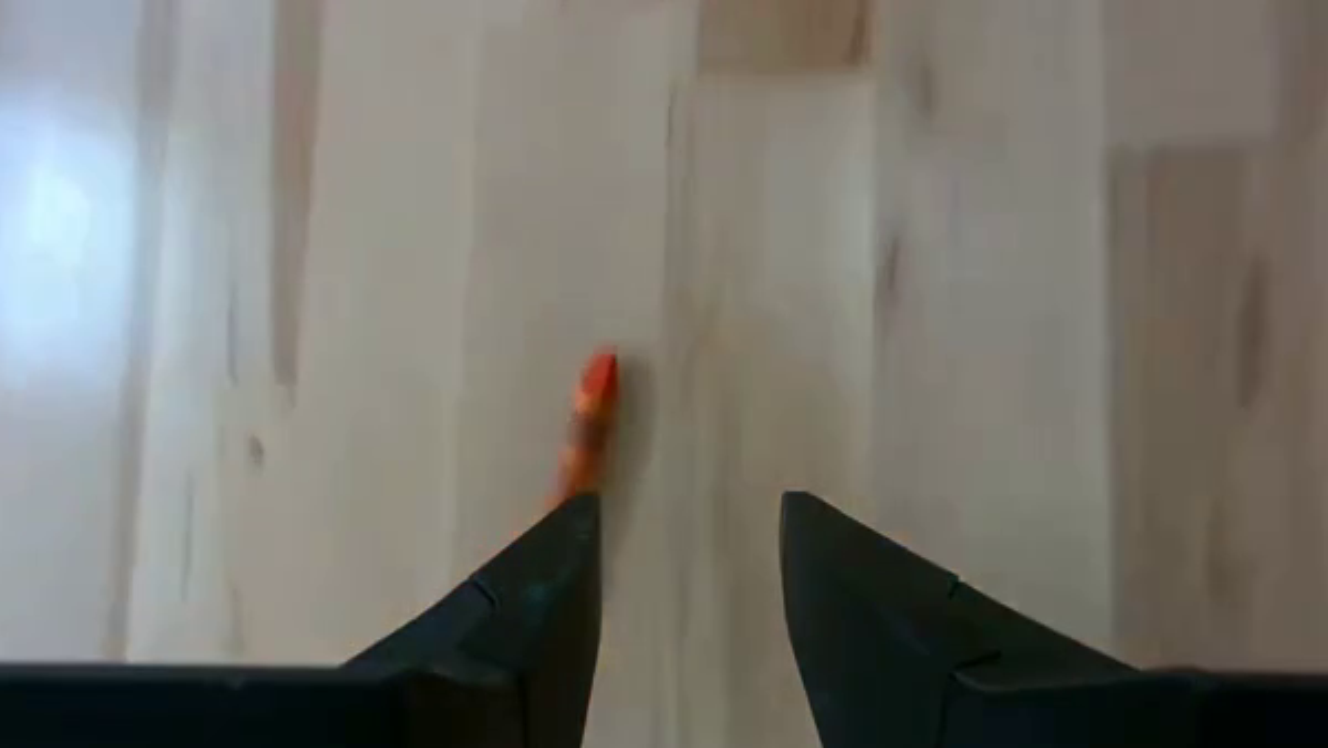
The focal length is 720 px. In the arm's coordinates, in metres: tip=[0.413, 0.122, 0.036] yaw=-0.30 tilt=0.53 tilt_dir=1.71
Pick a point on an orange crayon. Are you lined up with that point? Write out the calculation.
Orange crayon: at (583, 428)
Going straight down, the gripper lands at: (730, 520)
Error right in the picture ≈ -0.030 m
Error up in the picture ≈ 0.019 m
Picture right, in the arm's axes = (cos(yaw), sin(yaw)) = (cos(-0.30), sin(-0.30)) = (0.955, -0.296)
Picture up, in the arm's axes = (-sin(yaw), cos(yaw)) = (0.296, 0.955)
Move = error right * picture right + error up * picture up = -0.030 * (0.955, -0.296) + 0.019 * (0.296, 0.955) = (-0.023, 0.027) m
New position = tip + move = (0.413, 0.122) + (-0.023, 0.027) = (0.390, 0.149) m
Distance to move = sqrt((-0.023)^2 + 0.027^2) = 0.035 m
Lined up (within 0.02 m)? 0.035 >= 0.02, so no
